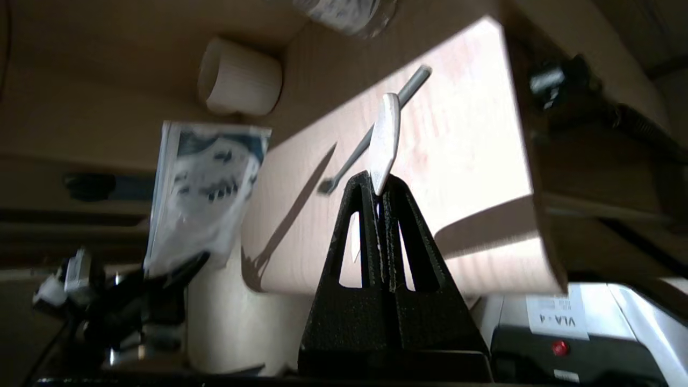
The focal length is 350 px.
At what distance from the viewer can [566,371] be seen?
2.114 feet

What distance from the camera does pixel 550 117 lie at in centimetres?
29.0

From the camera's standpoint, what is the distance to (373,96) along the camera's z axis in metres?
0.35

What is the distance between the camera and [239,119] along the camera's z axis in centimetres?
62.1

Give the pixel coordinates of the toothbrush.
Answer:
[411, 87]

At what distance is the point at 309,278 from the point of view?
1.359 feet

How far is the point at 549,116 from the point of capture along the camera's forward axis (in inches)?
11.34

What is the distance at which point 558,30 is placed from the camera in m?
0.31
